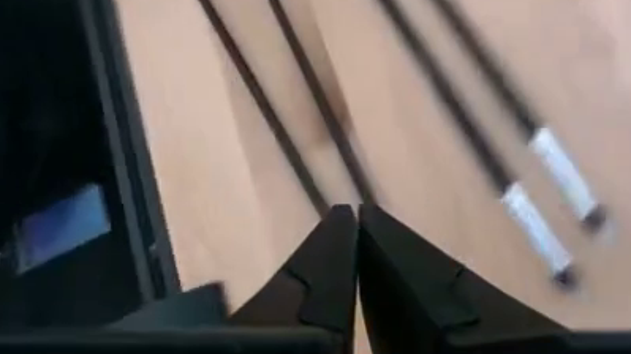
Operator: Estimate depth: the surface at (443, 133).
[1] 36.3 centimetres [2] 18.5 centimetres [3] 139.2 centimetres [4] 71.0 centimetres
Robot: [2]
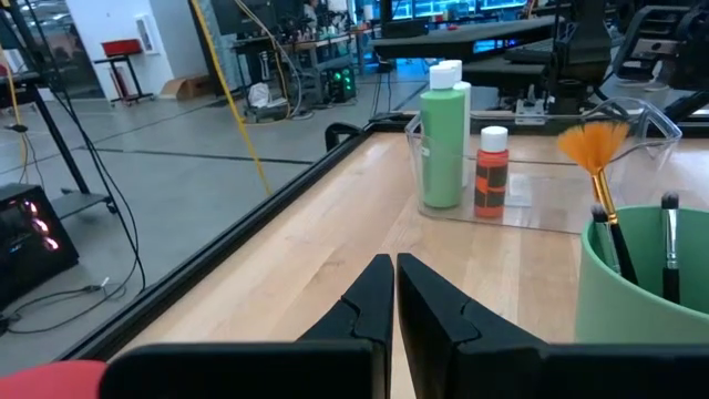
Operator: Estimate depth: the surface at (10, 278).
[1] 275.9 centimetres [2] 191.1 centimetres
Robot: [2]
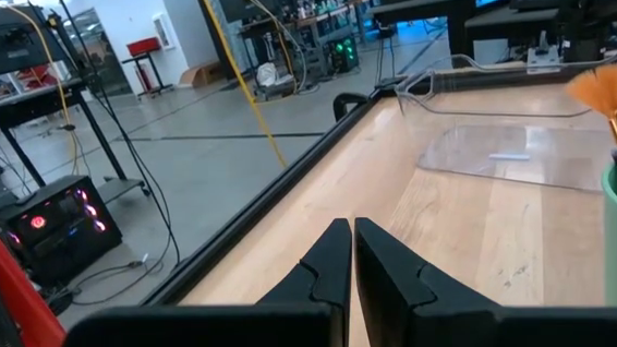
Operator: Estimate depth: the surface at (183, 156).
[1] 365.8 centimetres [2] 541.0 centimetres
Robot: [1]
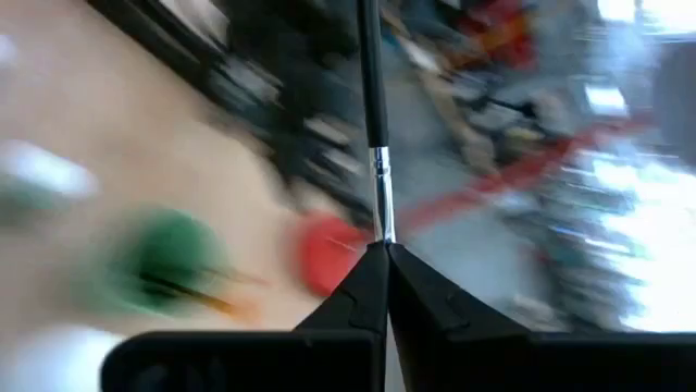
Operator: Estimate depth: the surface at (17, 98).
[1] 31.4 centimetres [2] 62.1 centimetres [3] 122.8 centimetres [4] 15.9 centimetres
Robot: [1]
